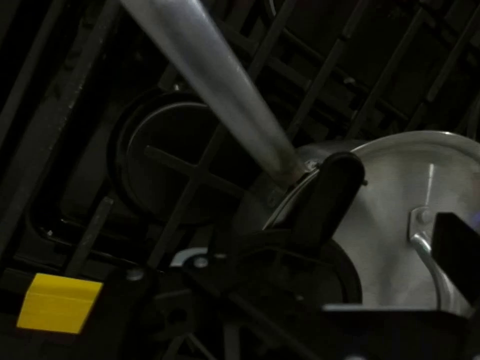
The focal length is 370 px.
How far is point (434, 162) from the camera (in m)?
0.218
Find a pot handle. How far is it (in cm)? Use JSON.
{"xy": [176, 23], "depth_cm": 15.3}
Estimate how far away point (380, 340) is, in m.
0.085
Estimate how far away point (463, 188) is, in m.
0.229
